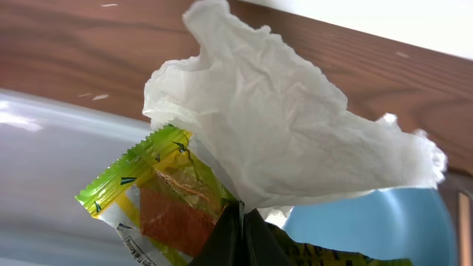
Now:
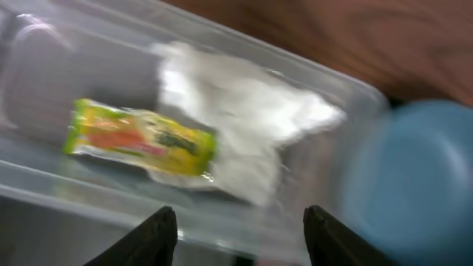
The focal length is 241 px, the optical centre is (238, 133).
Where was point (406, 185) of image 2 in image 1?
[348, 224]
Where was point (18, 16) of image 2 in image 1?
out of view
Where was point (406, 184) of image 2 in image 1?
[347, 224]
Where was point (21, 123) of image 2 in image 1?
out of view
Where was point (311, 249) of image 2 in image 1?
on the gripper
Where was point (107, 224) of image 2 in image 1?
out of view
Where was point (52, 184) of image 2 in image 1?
out of view
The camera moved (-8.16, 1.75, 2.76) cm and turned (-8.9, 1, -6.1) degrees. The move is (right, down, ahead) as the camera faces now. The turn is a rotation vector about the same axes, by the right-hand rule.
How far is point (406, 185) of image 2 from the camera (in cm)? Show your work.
Match in image 1: (348, 224)
Lens distortion: small
Corrected for the turn = (348, 224) rotated by (8.9, -1, 6.1) degrees = (330, 193)
Disparity in x = 330 - 406 = -76 px
Pixels from centre = 330 - 238 = 92 px
Depth = (focal length * move right - pixels from centre * move ahead) / disparity = (241 * (-8.16) - 92 * 2.76) / (-76) = (-1966.56 - 253.92) / (-76) = -2220.48 / (-76) = 29.2 cm
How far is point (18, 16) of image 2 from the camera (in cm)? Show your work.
Match in image 1: out of view, so can't triangulate
Depth: about 21.9 cm
